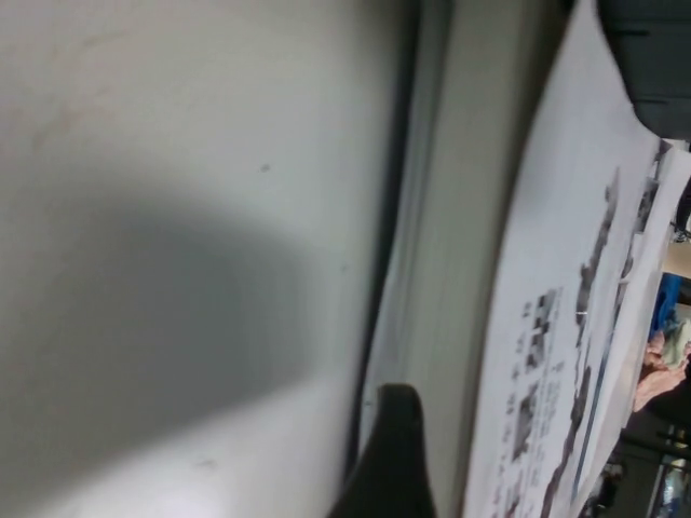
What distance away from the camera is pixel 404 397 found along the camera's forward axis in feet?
0.350

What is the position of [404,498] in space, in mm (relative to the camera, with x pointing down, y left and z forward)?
(27, -7, 77)

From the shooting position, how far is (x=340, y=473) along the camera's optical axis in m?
0.175

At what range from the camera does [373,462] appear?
0.085m

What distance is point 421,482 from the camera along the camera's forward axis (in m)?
0.081

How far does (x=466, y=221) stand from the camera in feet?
0.492

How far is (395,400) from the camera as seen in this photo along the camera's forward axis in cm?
10.5

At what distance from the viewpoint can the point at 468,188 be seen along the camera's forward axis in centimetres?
14.9

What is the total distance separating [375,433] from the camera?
9.3 cm

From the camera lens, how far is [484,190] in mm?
149
